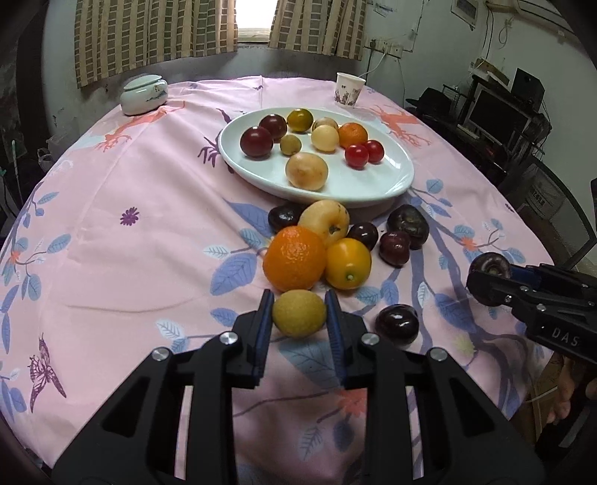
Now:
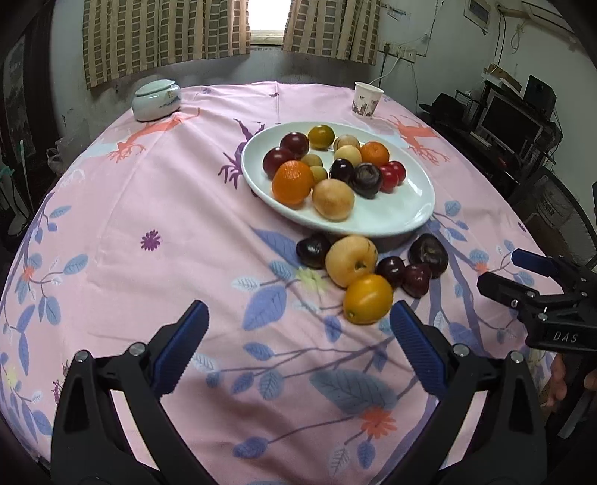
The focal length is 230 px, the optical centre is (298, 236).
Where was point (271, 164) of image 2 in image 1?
[247, 142]
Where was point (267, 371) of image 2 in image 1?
hidden
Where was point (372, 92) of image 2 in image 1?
[353, 81]
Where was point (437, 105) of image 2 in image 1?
[424, 100]
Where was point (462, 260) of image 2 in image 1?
[446, 234]
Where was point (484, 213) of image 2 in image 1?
[469, 193]
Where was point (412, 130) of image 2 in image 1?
[394, 117]
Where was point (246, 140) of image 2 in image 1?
[227, 124]
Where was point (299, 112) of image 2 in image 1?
[282, 102]
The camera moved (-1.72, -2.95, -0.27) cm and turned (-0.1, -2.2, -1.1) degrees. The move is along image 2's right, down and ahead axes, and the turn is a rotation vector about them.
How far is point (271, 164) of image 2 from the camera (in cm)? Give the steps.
In image 1: (247, 142)
Lens distortion: too large to triangulate
Depth ≈ 25.6 cm
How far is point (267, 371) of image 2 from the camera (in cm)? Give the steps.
In image 1: hidden, so can't triangulate
Depth ≈ 14.3 cm
